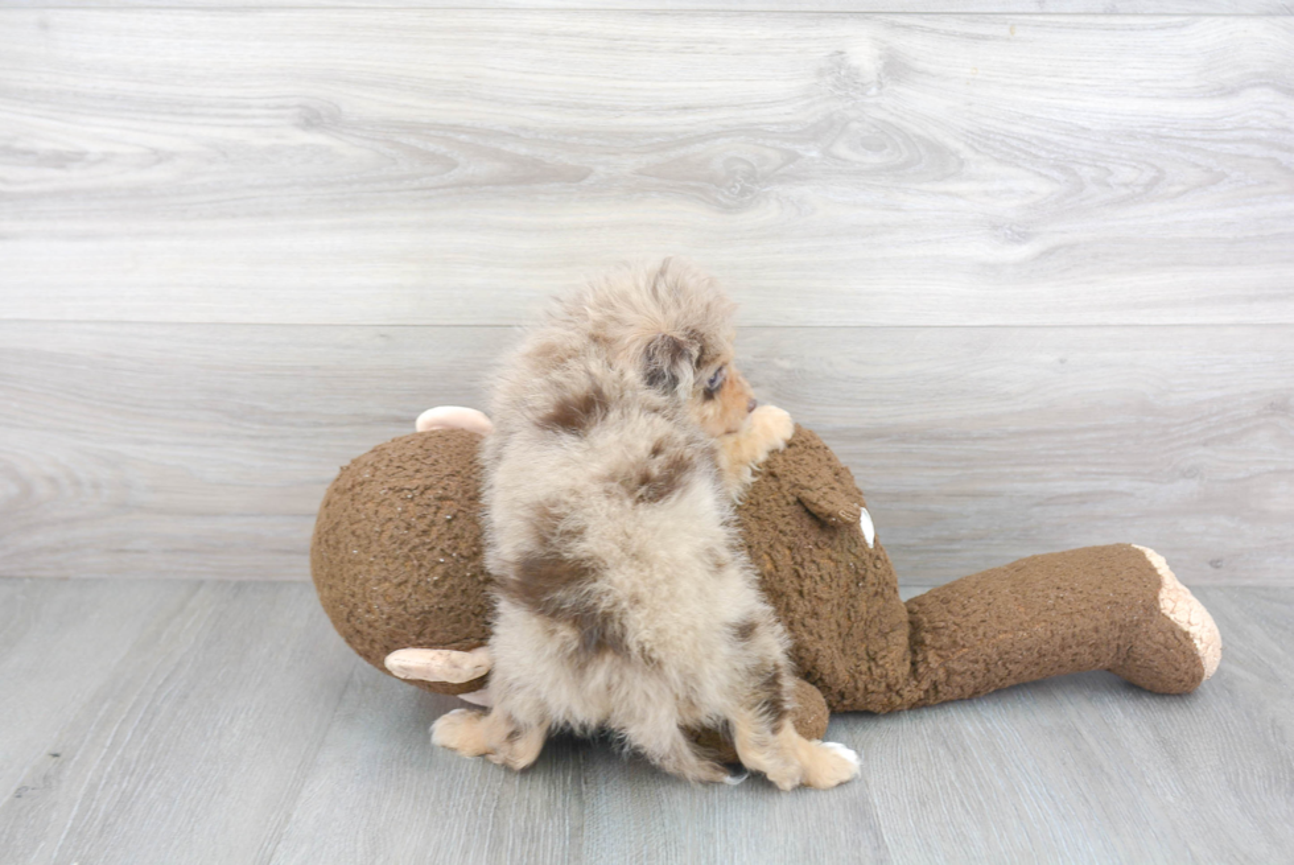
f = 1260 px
Measured across, the stuffed animal comes to 6 inches.
The longest side of the stuffed animal is approximately 20 inches.
